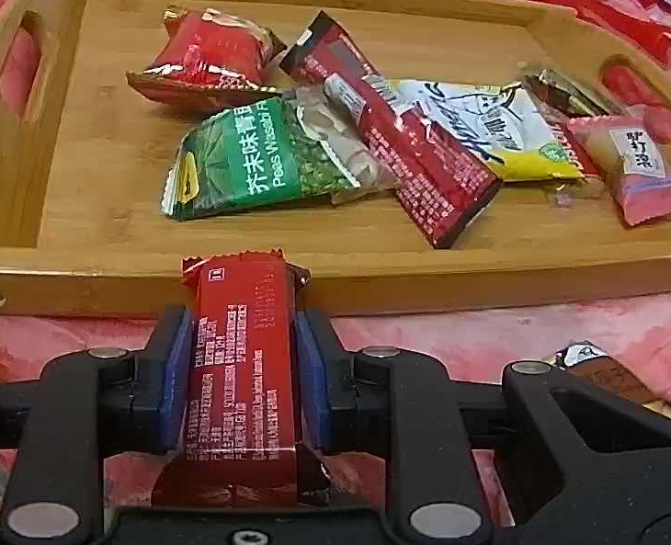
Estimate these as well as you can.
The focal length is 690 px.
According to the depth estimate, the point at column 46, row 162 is 25.1 cm from the camera.
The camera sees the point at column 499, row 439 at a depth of 9.9 cm.
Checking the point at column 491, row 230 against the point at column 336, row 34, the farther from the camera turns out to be the point at column 336, row 34.
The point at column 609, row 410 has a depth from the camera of 9.0 cm.
